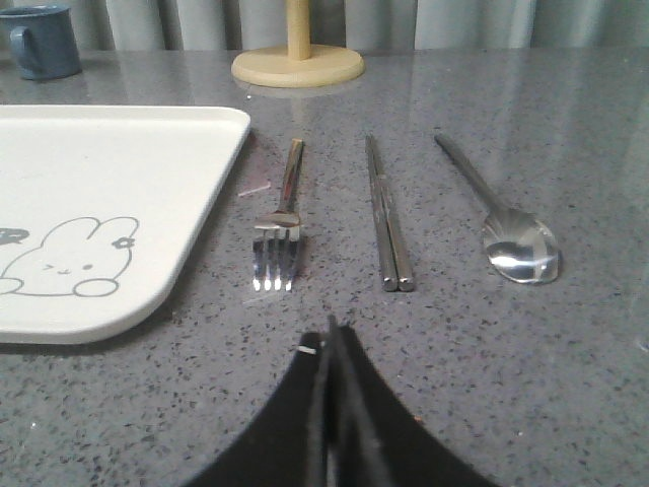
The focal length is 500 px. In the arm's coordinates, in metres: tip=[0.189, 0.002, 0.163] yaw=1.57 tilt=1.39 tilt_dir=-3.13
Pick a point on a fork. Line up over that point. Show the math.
Fork: pixel (281, 218)
Going straight down, the gripper lands: below the image
Offset right in the image ≈ -0.026 m
Offset up in the image ≈ 0.135 m
Image right, in the arm's axes = (cos(yaw), sin(yaw)) = (cos(1.57), sin(1.57)) = (0.001, 1.000)
Image up, in the arm's axes = (-sin(yaw), cos(yaw)) = (-1.000, 0.001)
Move = offset right × image right + offset up × image up = -0.026 × (0.001, 1.000) + 0.135 × (-1.000, 0.001) = (-0.135, -0.026) m
Target = tip + move = (0.189, 0.002) + (-0.135, -0.026) = (0.054, -0.024) m
Distance to move = √((-0.135)² + (-0.026)²) = 0.137 m
Already lined up (within 0.02 m)? 0.137 ≥ 0.02, so no
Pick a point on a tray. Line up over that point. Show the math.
Tray: pixel (113, 203)
Going straight down, the gripper lands: below the image
Offset right in the image ≈ -0.132 m
Offset up in the image ≈ 0.183 m
Image right, in the arm's axes = (cos(yaw), sin(yaw)) = (cos(1.57), sin(1.57)) = (0.001, 1.000)
Image up, in the arm's axes = (-sin(yaw), cos(yaw)) = (-1.000, 0.001)
Move = offset right × image right + offset up × image up = -0.132 × (0.001, 1.000) + 0.183 × (-1.000, 0.001) = (-0.183, -0.132) m
Target = tip + move = (0.189, 0.002) + (-0.183, -0.132) = (0.006, -0.130) m
Distance to move = √((-0.183)² + (-0.132)²) = 0.226 m
Already lined up (within 0.02 m)? 0.226 ≥ 0.02, so no
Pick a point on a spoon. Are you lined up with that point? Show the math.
Spoon: pixel (502, 218)
Going straight down, the gripper lands: below the image
Offset right in the image ≈ 0.090 m
Offset up in the image ≈ 0.149 m
Image right, in the arm's axes = (cos(yaw), sin(yaw)) = (cos(1.57), sin(1.57)) = (0.001, 1.000)
Image up, in the arm's axes = (-sin(yaw), cos(yaw)) = (-1.000, 0.001)
Move = offset right × image right + offset up × image up = 0.090 × (0.001, 1.000) + 0.149 × (-1.000, 0.001) = (-0.149, 0.090) m
Target = tip + move = (0.189, 0.002) + (-0.149, 0.090) = (0.040, 0.092) m
Distance to move = √((-0.149)² + 0.090²) = 0.174 m
Lined up (within 0.02 m)? 0.174 ≥ 0.02, so no
